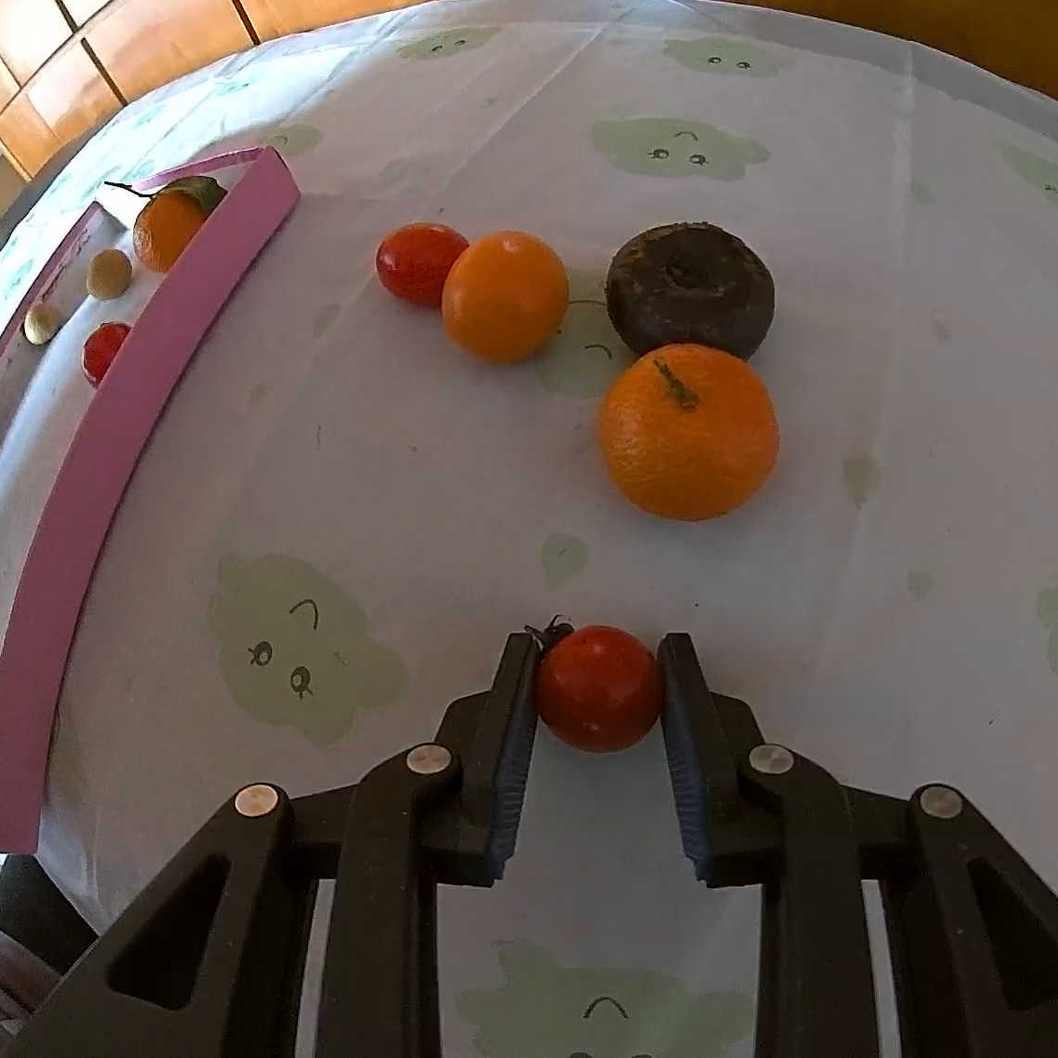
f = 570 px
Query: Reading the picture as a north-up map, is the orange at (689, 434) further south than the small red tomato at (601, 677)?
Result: no
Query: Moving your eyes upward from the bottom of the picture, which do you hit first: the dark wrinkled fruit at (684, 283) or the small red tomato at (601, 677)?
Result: the small red tomato
